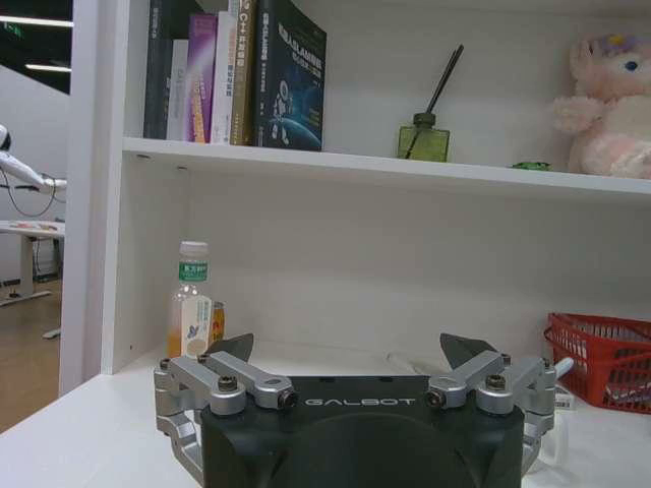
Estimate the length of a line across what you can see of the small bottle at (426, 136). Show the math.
Actual size ≈ 8.7 cm
Endpoints: (399, 134), (448, 138)
Apparent size = √((448 − 399)² + (138 − 134)²) = 49 px
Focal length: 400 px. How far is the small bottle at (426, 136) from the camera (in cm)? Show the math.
Distance from the camera = focal length × actual size / apparent size = 400 × 8.7 / 49 = 71.0 cm
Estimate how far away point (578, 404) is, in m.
0.623
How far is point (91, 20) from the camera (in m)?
0.773
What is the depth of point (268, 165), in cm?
58.2
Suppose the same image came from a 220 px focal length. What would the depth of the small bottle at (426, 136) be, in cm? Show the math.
Distance from the camera = focal length × actual size / apparent size = 220 × 8.7 / 49 = 39.1 cm
